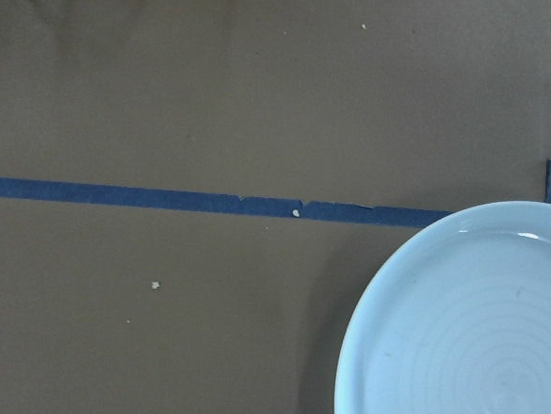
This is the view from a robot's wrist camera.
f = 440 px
Q1. Distance of point x=277, y=59 from the lens? Roughly is fine.
A1. approx. 0.23 m

Q2. Let me know the depth of point x=519, y=310. Roughly is fine.
A2. approx. 0.21 m

Q3. Find the depth of point x=504, y=255. Roughly is fine.
A3. approx. 0.21 m

Q4. What depth does the camera see point x=339, y=401 at? Roughly is fine.
A4. approx. 0.20 m

Q5. Camera distance of point x=215, y=158? Roughly is fine.
A5. approx. 0.22 m

Q6. Distance of point x=206, y=409 from the lens? Roughly is fine.
A6. approx. 0.20 m

